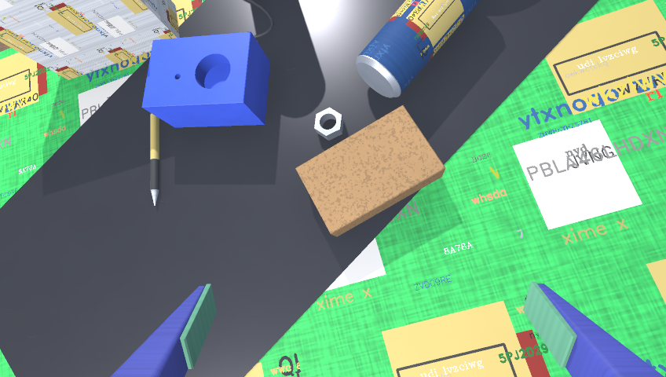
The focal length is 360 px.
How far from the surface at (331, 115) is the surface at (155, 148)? ~19.5 cm.
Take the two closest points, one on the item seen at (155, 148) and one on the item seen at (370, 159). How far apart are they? ~15.8 cm.
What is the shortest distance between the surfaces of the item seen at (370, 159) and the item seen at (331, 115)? ~1.9 cm.
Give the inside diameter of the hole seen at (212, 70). ~3.6 cm.
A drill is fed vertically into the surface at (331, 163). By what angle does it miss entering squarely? ~0°.
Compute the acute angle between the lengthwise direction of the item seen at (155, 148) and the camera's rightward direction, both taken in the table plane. ~83°.
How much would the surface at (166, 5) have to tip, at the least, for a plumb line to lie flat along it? ~0°.
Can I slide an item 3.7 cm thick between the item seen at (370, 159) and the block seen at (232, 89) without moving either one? Yes.
